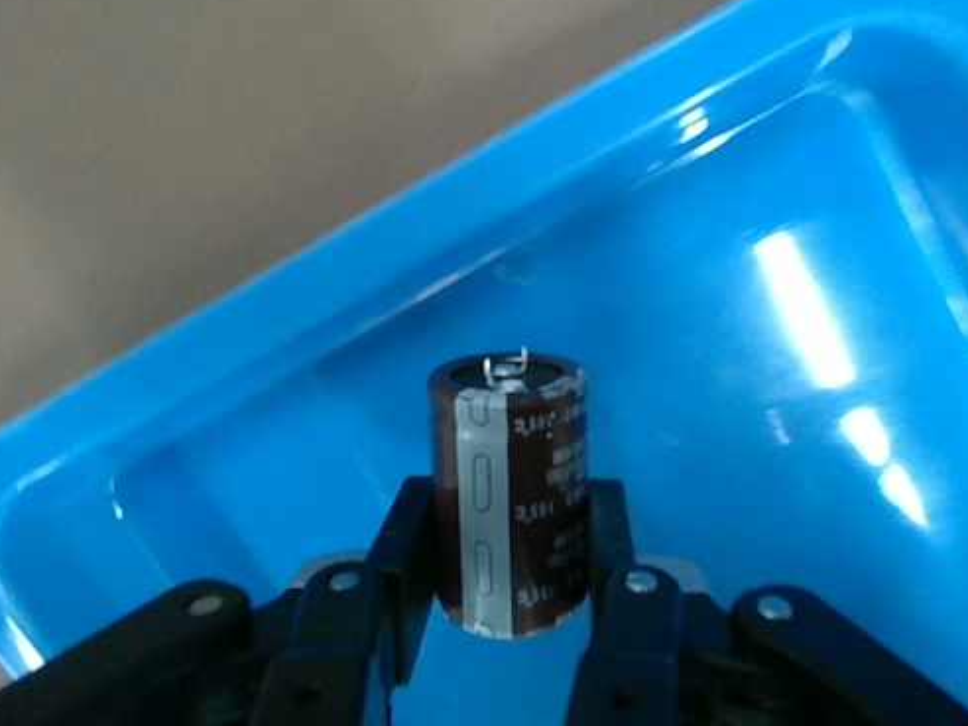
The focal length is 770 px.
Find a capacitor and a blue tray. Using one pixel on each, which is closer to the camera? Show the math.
Capacitor: pixel (506, 412), depth ~ 13.1 cm
Blue tray: pixel (817, 235), depth ~ 17.3 cm
Comparison: 13.1 < 17.3
Closer: capacitor
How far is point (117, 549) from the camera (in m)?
0.190
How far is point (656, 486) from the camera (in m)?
0.188
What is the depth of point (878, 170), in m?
0.169
